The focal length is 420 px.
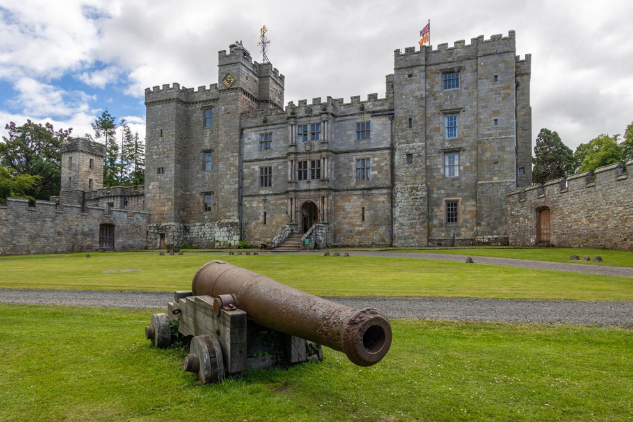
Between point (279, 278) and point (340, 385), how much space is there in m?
8.92

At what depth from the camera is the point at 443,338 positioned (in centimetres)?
637

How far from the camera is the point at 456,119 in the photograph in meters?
31.7

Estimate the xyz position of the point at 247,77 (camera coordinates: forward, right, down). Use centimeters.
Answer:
(3931, -651, -1257)

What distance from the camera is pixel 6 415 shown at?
3.86 metres

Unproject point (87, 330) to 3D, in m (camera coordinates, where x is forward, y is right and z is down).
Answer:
(6.98, -3.81, 2.00)

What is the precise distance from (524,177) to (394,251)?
13211 mm

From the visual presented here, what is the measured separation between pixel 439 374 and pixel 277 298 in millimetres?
2134

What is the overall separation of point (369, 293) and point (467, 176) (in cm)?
2339

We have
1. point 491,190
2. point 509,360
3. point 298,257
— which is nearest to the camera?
point 509,360

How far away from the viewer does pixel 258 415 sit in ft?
12.6

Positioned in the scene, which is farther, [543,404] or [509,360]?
[509,360]

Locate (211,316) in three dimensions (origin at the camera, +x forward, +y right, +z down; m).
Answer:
(4.95, -1.24, 1.24)

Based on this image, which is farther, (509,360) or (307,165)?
(307,165)

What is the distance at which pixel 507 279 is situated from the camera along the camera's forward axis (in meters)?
12.7

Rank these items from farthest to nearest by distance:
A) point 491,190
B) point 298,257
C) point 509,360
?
point 491,190, point 298,257, point 509,360

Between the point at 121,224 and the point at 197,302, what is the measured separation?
120 feet

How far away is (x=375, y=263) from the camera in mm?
18891

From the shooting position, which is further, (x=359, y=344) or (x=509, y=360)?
(x=509, y=360)

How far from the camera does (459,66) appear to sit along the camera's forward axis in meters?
31.6

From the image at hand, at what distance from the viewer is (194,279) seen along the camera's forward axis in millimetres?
5895

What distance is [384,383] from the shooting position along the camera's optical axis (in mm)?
4590

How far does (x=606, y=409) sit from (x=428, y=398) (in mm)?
1593
